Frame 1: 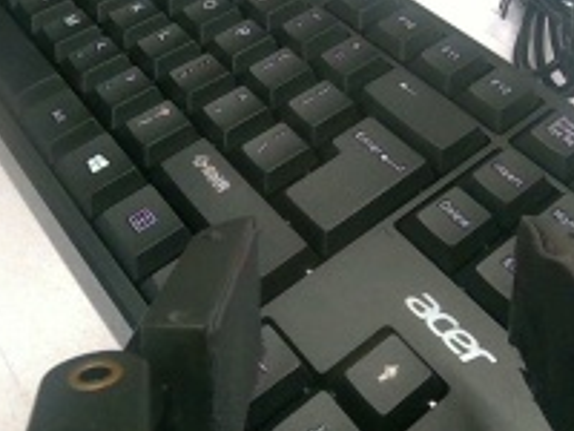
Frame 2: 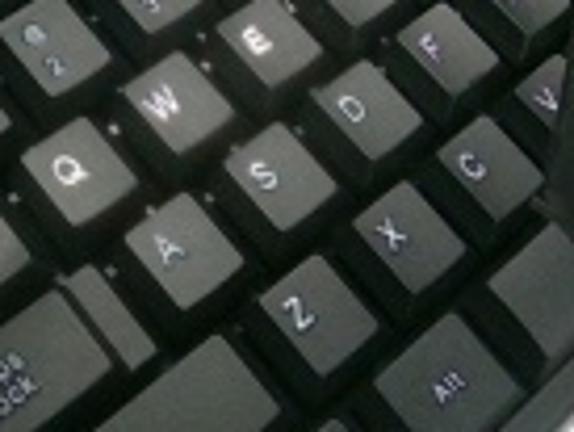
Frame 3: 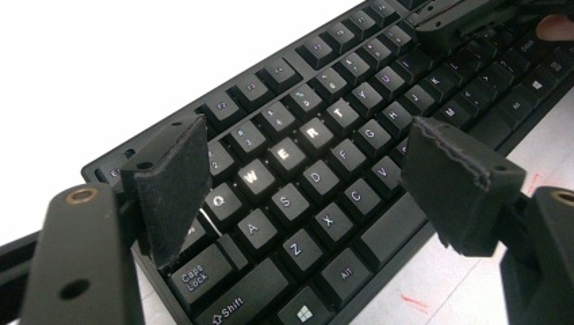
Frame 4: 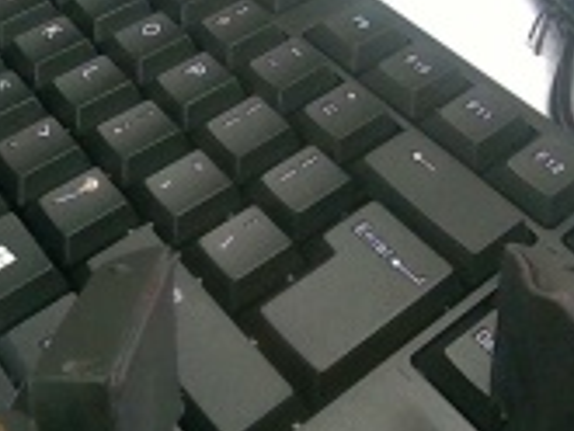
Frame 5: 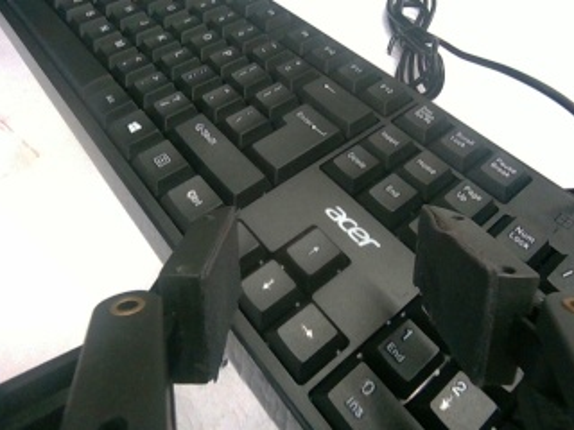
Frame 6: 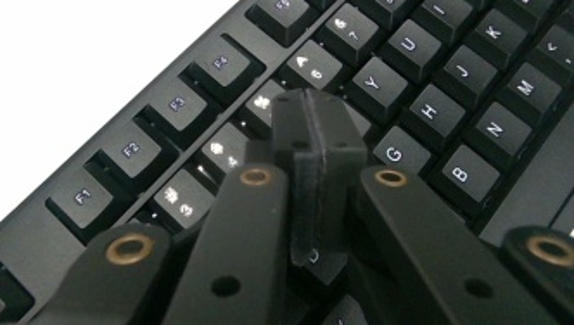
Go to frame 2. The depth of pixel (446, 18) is 15.5 cm.
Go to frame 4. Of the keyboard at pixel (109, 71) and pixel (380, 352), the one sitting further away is the keyboard at pixel (109, 71).
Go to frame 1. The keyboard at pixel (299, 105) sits 17.0 cm from the camera.
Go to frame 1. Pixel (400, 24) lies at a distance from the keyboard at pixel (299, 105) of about 4.5 cm.
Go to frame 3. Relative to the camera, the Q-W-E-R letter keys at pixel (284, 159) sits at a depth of 14.0 cm.
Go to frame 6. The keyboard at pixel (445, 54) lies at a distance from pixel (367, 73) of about 3.0 cm.
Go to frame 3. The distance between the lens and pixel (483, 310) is 14.0 cm.
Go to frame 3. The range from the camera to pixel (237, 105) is 14.9 cm.
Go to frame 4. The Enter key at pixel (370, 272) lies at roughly 13.9 cm from the camera.
